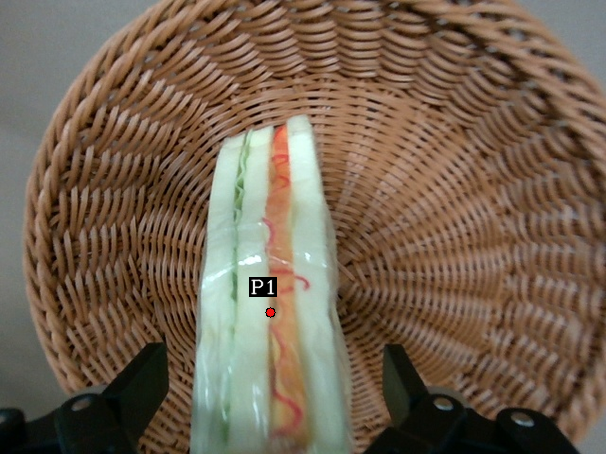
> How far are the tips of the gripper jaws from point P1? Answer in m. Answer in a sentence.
Measured from the fingertips, point P1 is 0.042 m away.
